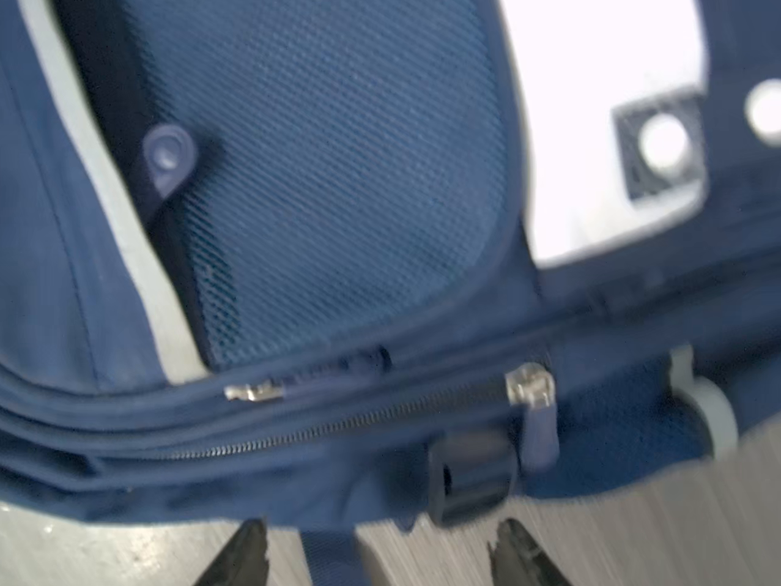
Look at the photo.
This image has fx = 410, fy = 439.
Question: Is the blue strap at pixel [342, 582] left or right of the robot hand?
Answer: The answer is left.

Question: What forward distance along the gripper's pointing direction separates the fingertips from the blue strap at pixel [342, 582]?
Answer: It's 0.054 m.

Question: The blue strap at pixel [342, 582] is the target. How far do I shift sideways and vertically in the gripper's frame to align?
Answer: Go 0.019 m to the left and 0.107 m down.

